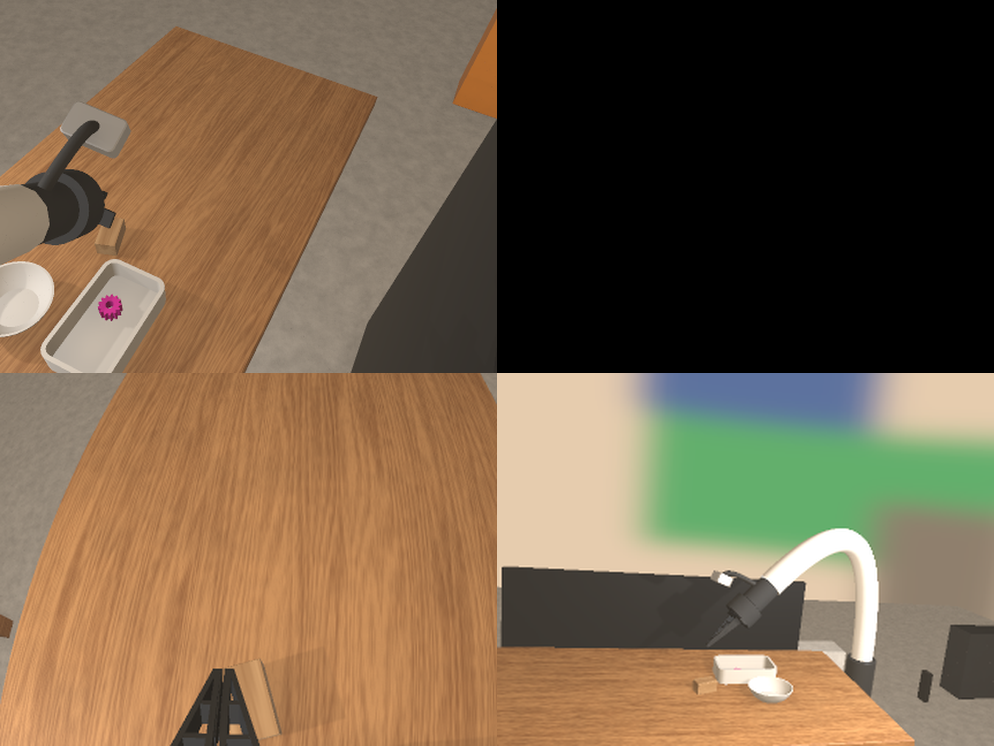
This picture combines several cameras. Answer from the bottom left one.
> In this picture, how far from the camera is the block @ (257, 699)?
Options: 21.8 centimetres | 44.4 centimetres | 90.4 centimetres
21.8 centimetres
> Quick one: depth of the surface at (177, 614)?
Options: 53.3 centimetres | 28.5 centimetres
28.5 centimetres
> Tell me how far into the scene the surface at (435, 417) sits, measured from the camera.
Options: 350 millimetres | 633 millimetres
350 millimetres
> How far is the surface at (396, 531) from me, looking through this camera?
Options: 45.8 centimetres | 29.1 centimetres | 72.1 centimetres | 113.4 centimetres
29.1 centimetres
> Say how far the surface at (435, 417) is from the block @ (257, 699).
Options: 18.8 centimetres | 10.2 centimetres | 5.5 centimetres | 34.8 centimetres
34.8 centimetres
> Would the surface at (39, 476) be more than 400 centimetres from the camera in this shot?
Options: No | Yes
No
